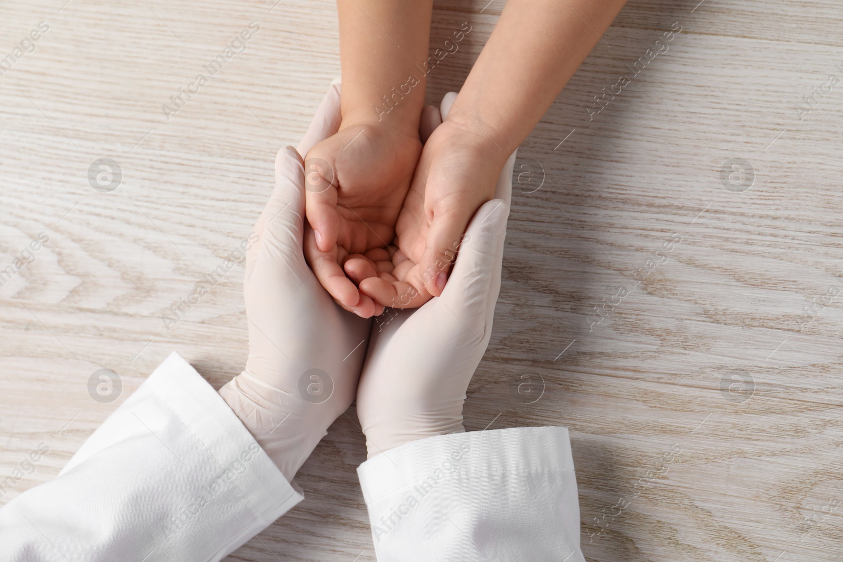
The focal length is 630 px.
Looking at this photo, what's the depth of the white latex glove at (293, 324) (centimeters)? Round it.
Somewhere near 38 cm.
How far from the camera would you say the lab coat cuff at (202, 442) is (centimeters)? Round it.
37 cm, roughly.
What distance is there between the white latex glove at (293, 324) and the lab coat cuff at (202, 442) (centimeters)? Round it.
Approximately 9 cm.
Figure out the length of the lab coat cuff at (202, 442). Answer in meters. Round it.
My estimate is 0.12 m.
